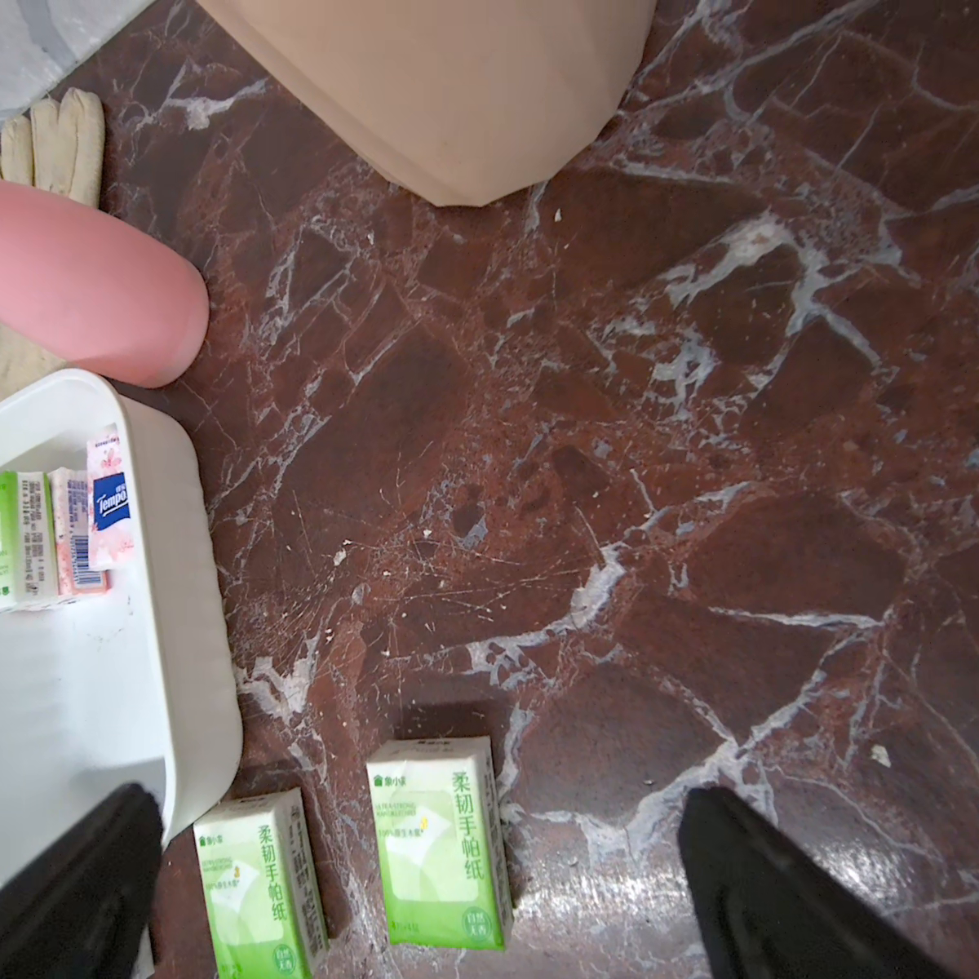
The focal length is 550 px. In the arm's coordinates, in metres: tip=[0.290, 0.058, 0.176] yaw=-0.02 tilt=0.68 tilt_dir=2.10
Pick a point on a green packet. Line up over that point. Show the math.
Green packet: at (429, 780)
Going straight down, the gripper lands at: (567, 650)
Offset right in the image ≈ -0.056 m
Offset up in the image ≈ -0.052 m
Image right, in the arm's axes = (cos(yaw), sin(yaw)) = (cos(-0.02), sin(-0.02)) = (1.000, -0.020)
Image up, in the arm's axes = (-sin(yaw), cos(yaw)) = (0.020, 1.000)
Move = offset right · image right + offset up · image up = -0.056 · (1.000, -0.020) + (-0.052) · (0.020, 1.000) = (-0.057, -0.051) m
Goal = tip + move = (0.290, 0.058) + (-0.057, -0.051) = (0.233, 0.007) m
Distance to move = √((-0.057)² + (-0.051)²) = 0.076 m
Lined up already (within 0.02 m)? 0.076 ≥ 0.02, so no
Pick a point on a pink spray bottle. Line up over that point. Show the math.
Pink spray bottle: at (42, 259)
Going straight down, the gripper lands at: (567, 650)
Offset right in the image ≈ -0.231 m
Offset up in the image ≈ 0.171 m
Image right, in the arm's axes = (cos(yaw), sin(yaw)) = (cos(-0.02), sin(-0.02)) = (1.000, -0.020)
Image up, in the arm's axes = (-sin(yaw), cos(yaw)) = (0.020, 1.000)
Move = offset right · image right + offset up · image up = -0.231 · (1.000, -0.020) + 0.171 · (0.020, 1.000) = (-0.228, 0.176) m
Goal = tip + move = (0.290, 0.058) + (-0.228, 0.176) = (0.062, 0.234) m
Distance to move = √((-0.228)² + 0.176²) = 0.288 m
Lined up already (within 0.02 m)? 0.288 ≥ 0.02, so no
